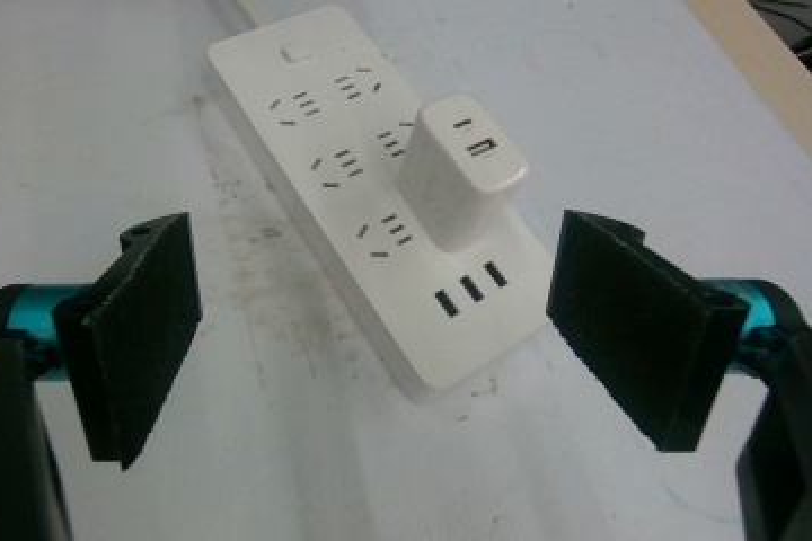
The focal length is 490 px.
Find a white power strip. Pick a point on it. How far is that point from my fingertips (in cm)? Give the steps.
Where the fingertips would meet: pixel (374, 298), depth ≈ 11.2 cm
White power strip: pixel (436, 264), depth ≈ 21.7 cm
Forward = object depth - fingertip depth = 21.7 - 11.2 = 10.5 cm
Right of the fingertips ≈ 3.6 cm
Down from the fingertips ≈ -0.9 cm
Straight-line distance = √(forward² + right² + down²) = √(10.5² + 3.6² + (-0.9)²) = 11.1 cm
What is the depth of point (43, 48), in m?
0.29
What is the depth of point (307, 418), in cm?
21.3
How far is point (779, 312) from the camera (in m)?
0.08
